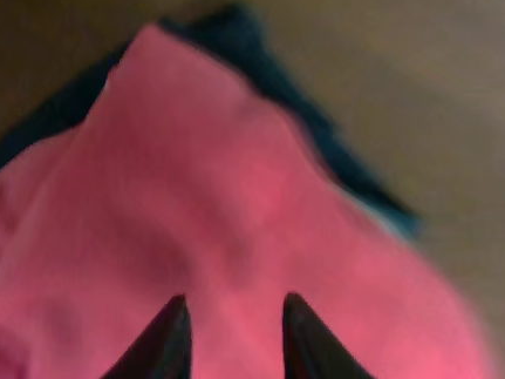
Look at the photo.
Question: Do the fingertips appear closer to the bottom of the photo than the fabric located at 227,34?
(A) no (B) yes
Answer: (B)

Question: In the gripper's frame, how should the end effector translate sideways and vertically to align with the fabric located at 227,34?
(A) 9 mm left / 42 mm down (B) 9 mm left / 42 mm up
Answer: (B)

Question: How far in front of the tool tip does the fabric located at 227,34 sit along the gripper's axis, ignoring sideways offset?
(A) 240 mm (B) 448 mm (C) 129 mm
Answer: (A)

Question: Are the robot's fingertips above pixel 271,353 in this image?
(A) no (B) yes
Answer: (B)

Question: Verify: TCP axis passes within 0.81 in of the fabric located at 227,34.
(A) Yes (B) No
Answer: (B)

